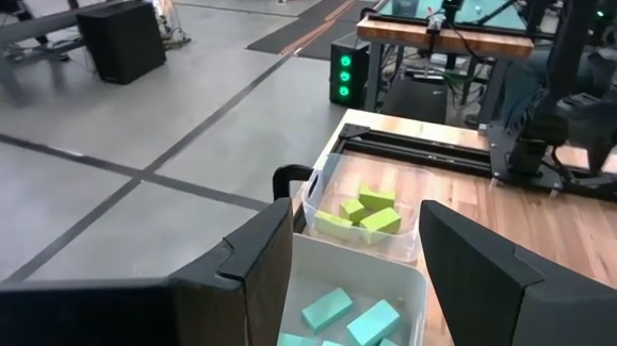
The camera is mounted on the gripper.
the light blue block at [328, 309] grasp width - 3.4 centimeters.
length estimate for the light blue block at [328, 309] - 6.4 centimeters.
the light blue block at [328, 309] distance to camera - 43.3 centimeters.
